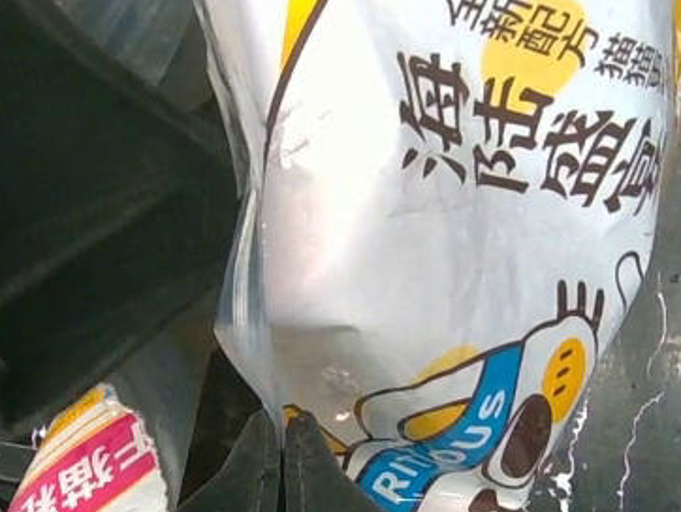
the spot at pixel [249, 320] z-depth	13.1 centimetres
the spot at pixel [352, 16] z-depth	13.4 centimetres
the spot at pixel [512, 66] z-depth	14.8 centimetres
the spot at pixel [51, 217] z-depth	11.6 centimetres
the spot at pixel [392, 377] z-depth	14.7 centimetres
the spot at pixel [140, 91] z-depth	12.2 centimetres
